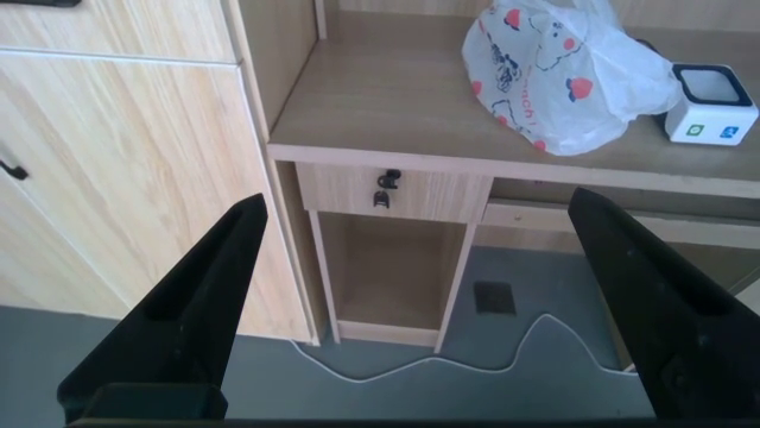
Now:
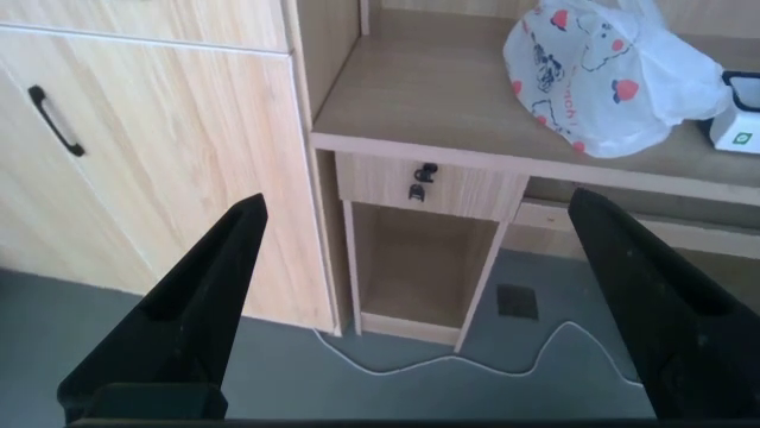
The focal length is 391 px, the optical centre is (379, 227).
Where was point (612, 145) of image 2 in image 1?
[571, 143]
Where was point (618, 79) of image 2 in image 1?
[571, 77]
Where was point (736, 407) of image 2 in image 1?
on the gripper
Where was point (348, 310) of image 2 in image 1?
[324, 320]
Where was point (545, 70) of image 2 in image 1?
[503, 70]
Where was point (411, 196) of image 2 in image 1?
[376, 203]
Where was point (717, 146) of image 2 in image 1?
[673, 139]
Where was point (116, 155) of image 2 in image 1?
[64, 176]
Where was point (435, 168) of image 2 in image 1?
[398, 174]
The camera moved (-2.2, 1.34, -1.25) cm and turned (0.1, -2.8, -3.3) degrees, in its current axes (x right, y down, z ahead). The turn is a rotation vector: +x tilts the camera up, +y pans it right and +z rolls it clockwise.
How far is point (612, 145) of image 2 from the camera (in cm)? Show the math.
Same point in image 1: (571, 143)
Lens distortion: small
Without the rotation = (571, 143) rotated by (-0.1, 2.8, 3.3) degrees = (600, 154)
Disparity in x = 600 - 612 = -12 px
Pixels from centre = 600 - 379 = 221 px
Depth = (focal length * move right - pixels from centre * move ahead) / disparity = (391 * (-2.2) - 221 * (-1.25)) / (-12) = (-860.2 - (-276.25)) / (-12) = -583.95 / (-12) = 48.7 cm
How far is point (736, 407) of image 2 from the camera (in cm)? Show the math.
Same point in image 1: it moves with the camera, so can't triangulate
Depth: about 6.9 cm
